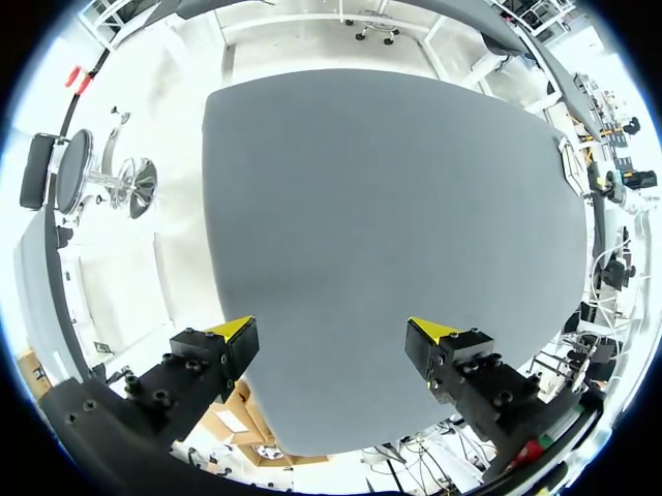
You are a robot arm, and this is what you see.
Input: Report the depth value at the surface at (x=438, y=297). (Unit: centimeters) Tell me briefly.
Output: The depth is 30.0 centimetres.
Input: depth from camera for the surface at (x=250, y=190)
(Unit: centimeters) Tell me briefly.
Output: It's 26.5 centimetres away.
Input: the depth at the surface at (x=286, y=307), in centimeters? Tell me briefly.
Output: 27.5 centimetres.
